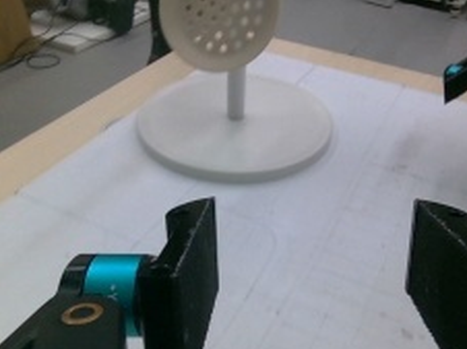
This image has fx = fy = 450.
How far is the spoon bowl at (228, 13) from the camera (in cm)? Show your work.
Physical size ≈ 9.6 cm
Opposite edges: (162, 18), (277, 18)
Size in pixels = 277 - 162 = 115 px
Distance from the camera = focal length * physical size / size in pixels = 450 * 9.6 / 115 = 37.6 cm
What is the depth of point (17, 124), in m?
1.597
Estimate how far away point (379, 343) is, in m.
0.294
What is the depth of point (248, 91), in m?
0.529
